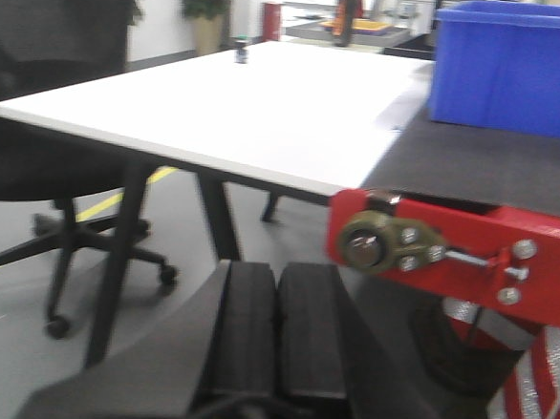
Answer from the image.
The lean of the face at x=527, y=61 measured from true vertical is 10°.
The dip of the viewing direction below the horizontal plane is 26°.
